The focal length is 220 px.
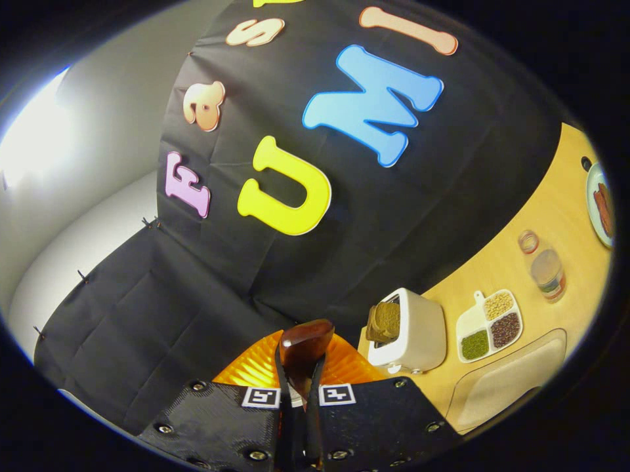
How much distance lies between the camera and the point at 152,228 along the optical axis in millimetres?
824

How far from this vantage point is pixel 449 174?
16.17 inches

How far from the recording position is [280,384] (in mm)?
69

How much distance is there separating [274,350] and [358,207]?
494 millimetres

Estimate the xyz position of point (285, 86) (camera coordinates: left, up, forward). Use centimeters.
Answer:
(6.4, 44.0, 40.9)

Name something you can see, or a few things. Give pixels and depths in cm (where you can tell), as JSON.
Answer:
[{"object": "spoon", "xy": [305, 344], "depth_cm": 8.8}, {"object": "small bottle", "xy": [544, 269]}, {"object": "white toaster", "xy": [410, 331]}, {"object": "pale container", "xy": [504, 380]}]

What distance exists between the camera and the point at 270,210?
2.075 ft

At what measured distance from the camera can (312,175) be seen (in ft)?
1.759

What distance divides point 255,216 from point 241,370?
622 mm

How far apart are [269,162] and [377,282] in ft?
1.728

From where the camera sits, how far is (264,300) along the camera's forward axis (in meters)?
0.793

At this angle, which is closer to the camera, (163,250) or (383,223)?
(383,223)

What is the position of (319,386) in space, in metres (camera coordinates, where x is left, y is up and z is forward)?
(-0.004, -0.072, 0.068)

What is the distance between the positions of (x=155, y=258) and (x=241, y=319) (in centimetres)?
57.5

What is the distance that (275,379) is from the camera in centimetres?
7.2

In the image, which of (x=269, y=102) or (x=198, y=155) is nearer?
(x=269, y=102)

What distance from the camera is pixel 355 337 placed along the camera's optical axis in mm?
744

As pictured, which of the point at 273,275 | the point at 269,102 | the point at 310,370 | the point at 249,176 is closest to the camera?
the point at 310,370
